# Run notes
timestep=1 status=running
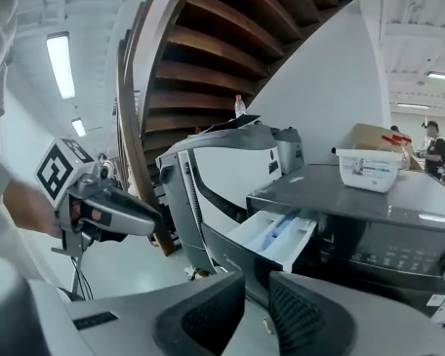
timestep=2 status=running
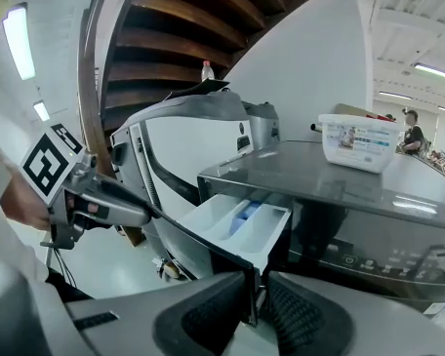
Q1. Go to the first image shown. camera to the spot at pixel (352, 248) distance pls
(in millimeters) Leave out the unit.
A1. 180

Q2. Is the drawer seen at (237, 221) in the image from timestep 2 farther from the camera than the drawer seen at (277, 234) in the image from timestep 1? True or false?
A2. False

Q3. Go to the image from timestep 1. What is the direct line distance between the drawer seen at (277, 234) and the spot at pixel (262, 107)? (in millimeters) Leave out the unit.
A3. 1801

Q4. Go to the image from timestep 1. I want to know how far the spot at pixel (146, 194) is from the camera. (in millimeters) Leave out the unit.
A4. 1434

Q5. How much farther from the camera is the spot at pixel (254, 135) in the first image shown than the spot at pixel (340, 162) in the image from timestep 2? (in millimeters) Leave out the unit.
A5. 444

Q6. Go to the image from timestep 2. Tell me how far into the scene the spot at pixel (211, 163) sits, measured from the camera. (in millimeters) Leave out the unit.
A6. 554

